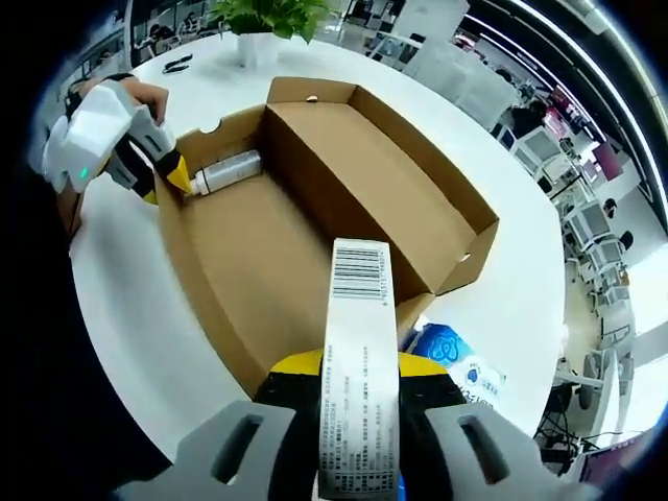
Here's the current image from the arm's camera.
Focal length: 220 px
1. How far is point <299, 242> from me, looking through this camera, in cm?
Roughly 25 centimetres.
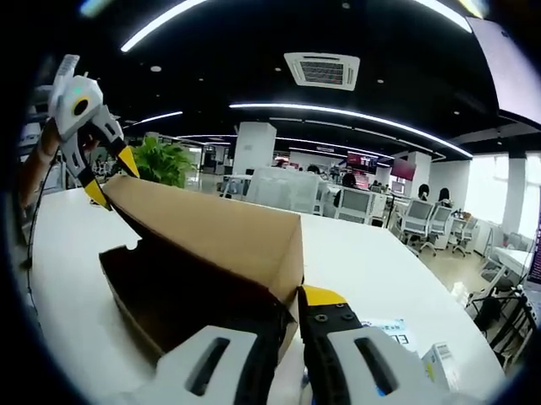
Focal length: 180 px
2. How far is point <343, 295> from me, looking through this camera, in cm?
Roughly 34 centimetres.
